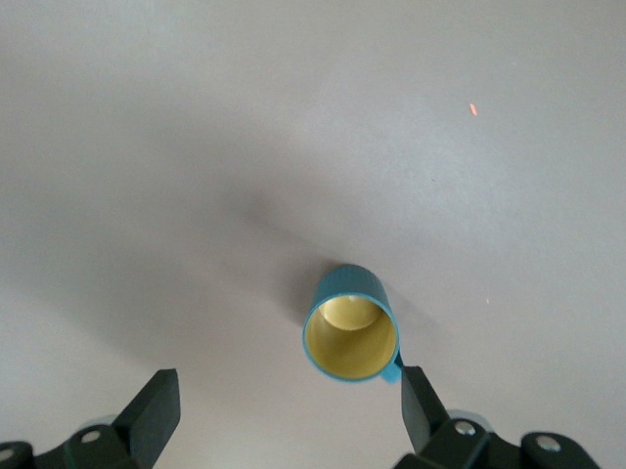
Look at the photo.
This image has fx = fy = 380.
1. Let me know whether the point at (x=219, y=184) is farther from the camera than 10 in. Reply YES or NO.
YES
2. How far does the camera sit from the point at (x=467, y=286)?
15.3 in
3. Can you see the cup? Reply YES or NO.
YES
